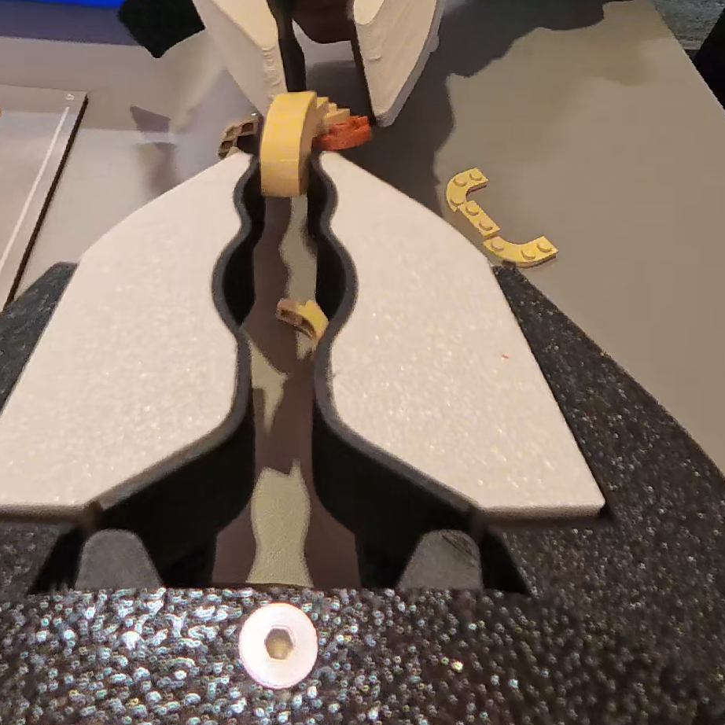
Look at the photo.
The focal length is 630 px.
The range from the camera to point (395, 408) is 8 cm.
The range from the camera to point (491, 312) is 9 cm.
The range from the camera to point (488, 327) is 9 cm.
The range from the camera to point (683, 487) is 7 cm.
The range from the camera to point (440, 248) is 10 cm.
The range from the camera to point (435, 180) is 25 cm.
